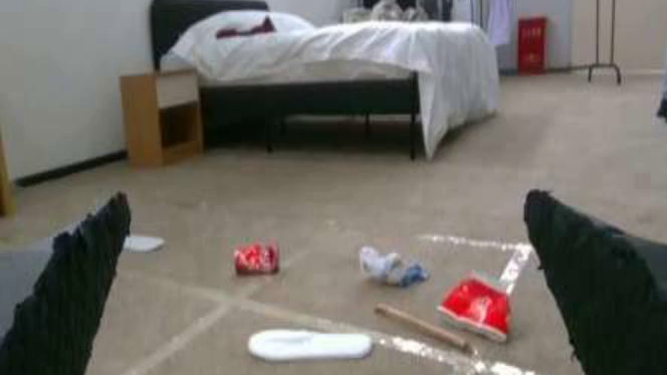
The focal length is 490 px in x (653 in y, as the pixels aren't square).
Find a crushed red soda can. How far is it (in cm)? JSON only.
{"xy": [257, 259], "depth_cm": 148.1}
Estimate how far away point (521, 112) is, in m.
3.720
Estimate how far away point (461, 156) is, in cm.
263.3
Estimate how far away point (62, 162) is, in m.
3.041
